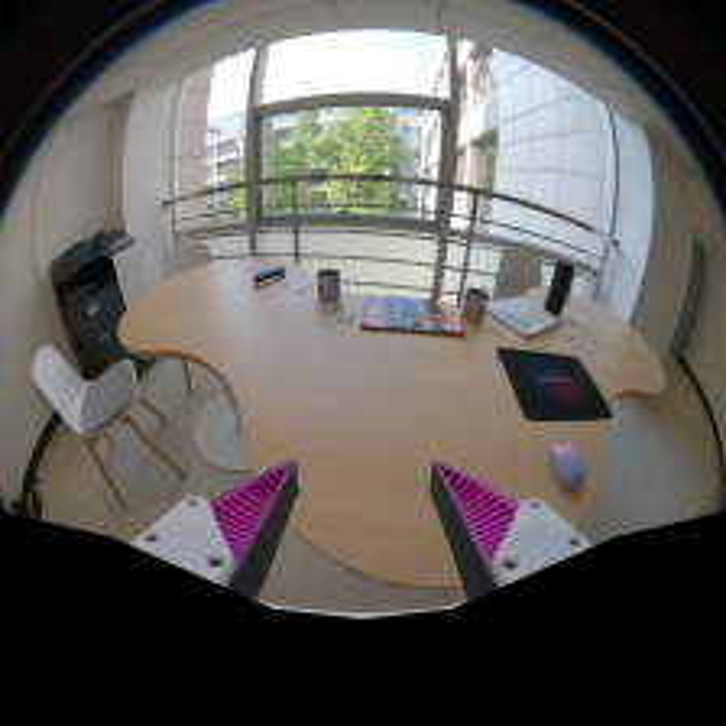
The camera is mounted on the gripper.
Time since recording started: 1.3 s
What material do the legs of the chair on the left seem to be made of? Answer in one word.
Wood
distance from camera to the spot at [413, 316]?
78.0 centimetres.
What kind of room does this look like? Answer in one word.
Office
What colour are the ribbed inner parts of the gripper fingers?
The ribbed parts of the gripper fingers are bright magenta.
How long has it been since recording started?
1.3 seconds
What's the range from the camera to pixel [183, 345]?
Close to 64.7 centimetres.
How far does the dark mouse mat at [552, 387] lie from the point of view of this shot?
It's roughly 55.5 centimetres from the lens.
